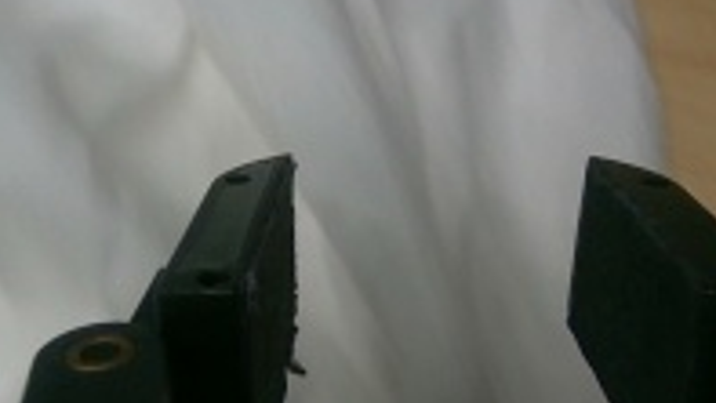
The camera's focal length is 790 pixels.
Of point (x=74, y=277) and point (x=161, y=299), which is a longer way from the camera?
Point (x=74, y=277).
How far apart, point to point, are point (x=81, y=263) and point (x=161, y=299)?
4.1 inches.
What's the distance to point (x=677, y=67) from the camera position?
7.0 inches.
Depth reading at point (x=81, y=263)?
6.7 inches.
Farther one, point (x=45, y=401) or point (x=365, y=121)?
Point (x=365, y=121).
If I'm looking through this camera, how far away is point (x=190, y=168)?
7.0 inches.
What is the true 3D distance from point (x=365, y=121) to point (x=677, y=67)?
2.8 inches.
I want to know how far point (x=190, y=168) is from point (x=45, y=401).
4.6 inches.
